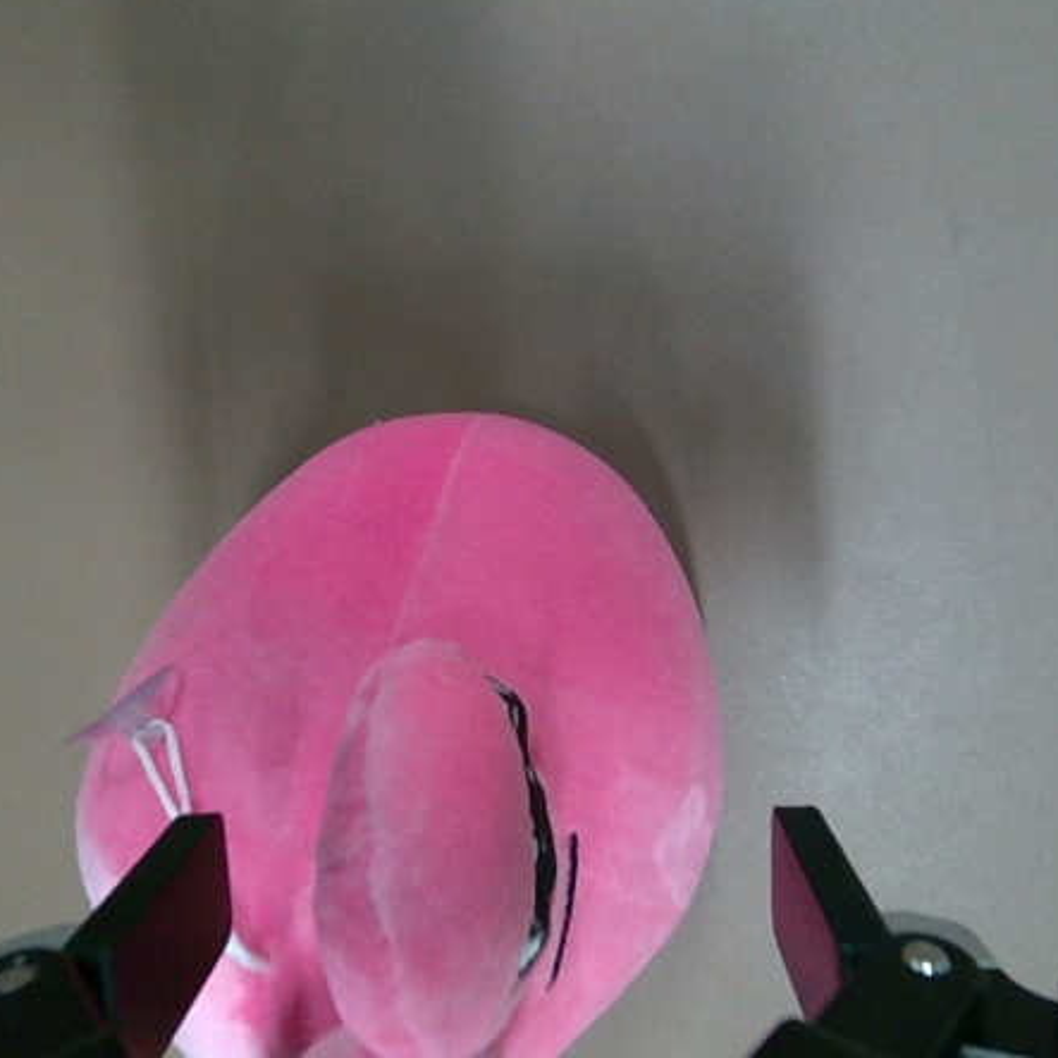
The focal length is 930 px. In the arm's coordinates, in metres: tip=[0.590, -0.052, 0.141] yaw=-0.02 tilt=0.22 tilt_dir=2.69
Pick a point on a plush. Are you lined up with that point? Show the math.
Plush: pixel (428, 794)
Where the gripper would land: (501, 825)
Offset right in the picture ≈ -0.003 m
Offset up in the picture ≈ 0.015 m
Picture right, in the arm's axes = (cos(yaw), sin(yaw)) = (cos(-0.02), sin(-0.02)) = (1.000, -0.020)
Picture up, in the arm's axes = (-sin(yaw), cos(yaw)) = (0.020, 1.000)
Move = offset right * picture right + offset up * picture up = -0.003 * (1.000, -0.020) + 0.015 * (0.020, 1.000) = (-0.003, 0.015) m
Goal = tip + move = (0.590, -0.052) + (-0.003, 0.015) = (0.587, -0.037) m
Length of the move = sqrt((-0.003)^2 + 0.015^2) = 0.015 m
Lined up (within 0.02 m)? 0.015 < 0.02, so yes
